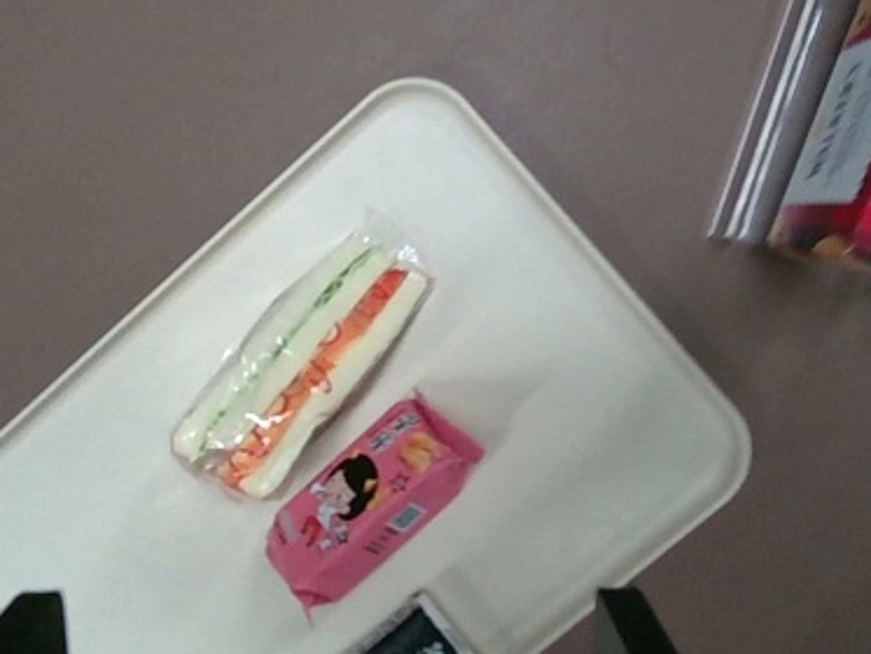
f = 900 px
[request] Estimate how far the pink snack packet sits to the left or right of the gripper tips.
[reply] Right 0.4 inches.
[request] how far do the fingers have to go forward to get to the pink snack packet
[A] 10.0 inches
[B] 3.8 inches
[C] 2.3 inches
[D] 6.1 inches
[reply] A
